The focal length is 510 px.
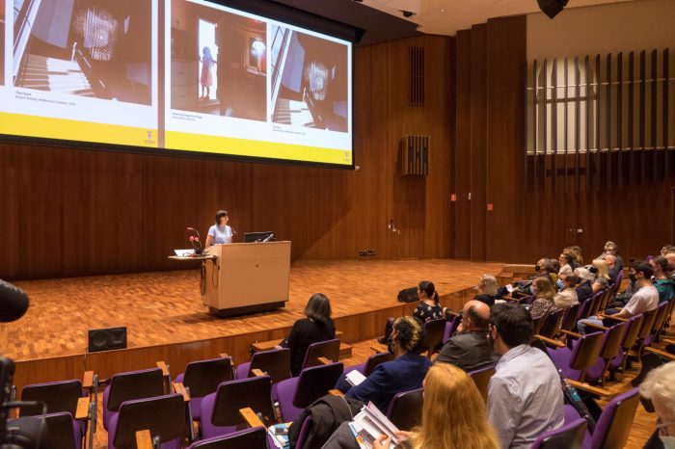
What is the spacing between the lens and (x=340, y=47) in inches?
361

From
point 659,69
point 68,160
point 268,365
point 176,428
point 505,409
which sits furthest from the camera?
point 659,69

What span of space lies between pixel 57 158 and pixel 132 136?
2.25 metres

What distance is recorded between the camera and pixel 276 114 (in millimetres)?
8047

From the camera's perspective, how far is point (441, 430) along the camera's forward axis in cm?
136

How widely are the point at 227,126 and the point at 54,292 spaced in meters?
3.17

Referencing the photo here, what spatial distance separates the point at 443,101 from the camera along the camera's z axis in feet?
38.8

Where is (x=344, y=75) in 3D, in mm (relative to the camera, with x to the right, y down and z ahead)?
(132, -2715, 9266)

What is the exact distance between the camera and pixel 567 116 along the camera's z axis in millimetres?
10453

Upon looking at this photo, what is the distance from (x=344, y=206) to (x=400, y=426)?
8955mm

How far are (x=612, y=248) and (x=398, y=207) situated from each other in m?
5.02

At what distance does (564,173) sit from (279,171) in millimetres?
5872

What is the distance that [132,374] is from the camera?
2799mm

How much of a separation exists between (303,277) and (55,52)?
15.3 ft

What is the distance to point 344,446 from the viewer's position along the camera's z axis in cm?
162

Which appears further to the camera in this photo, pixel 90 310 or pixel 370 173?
pixel 370 173

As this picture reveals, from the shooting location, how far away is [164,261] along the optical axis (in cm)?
885

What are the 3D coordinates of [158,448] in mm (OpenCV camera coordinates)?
(-754, 945, 2143)

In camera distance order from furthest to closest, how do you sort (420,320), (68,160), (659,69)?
(659,69) → (68,160) → (420,320)

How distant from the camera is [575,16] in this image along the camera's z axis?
10.5 m

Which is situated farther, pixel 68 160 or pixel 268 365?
pixel 68 160

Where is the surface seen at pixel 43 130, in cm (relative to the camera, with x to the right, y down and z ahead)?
(-331, -106, 573)

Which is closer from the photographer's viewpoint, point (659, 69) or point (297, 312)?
point (297, 312)
